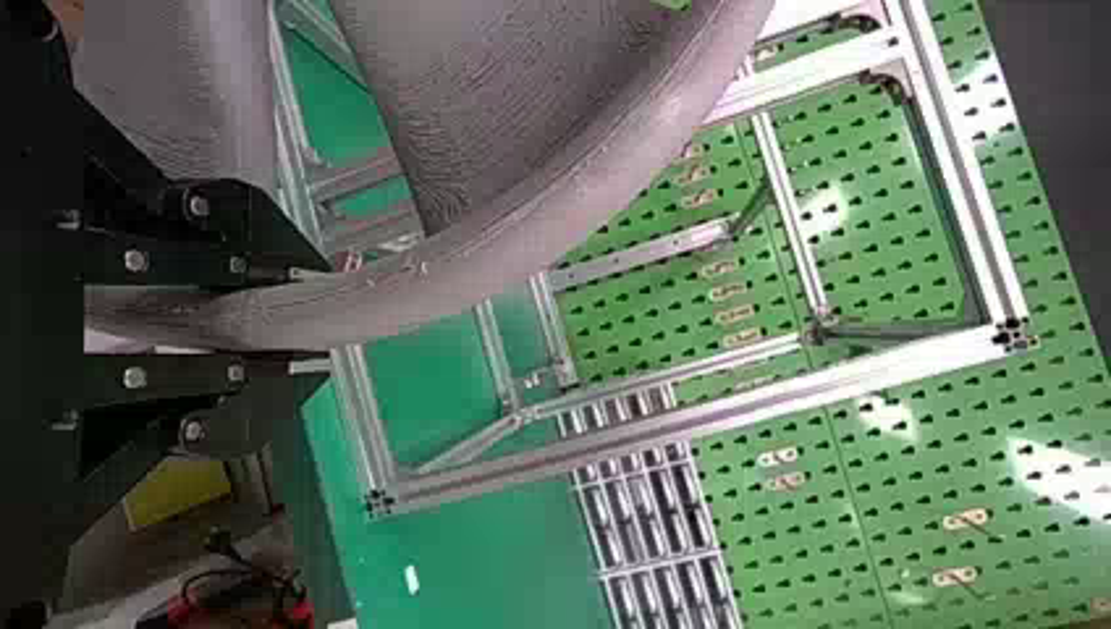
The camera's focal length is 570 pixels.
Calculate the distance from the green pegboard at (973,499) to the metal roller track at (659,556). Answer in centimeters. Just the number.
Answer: 62.2
